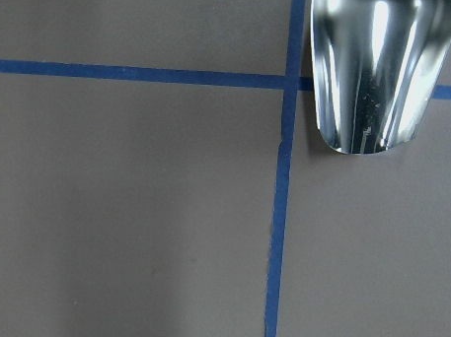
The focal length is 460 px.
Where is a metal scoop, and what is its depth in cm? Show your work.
Position in the image: (380, 41)
Edge pixels: (314, 71), (439, 71)
Size in pixels = 439 - 314 = 125 px
Actual size ≈ 8.5 cm
Distance = focal length * actual size / size in pixels = 460 * 8.5 / 125 = 31.3 cm
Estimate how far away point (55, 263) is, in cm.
35.6
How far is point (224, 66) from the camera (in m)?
0.34
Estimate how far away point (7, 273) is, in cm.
35.8
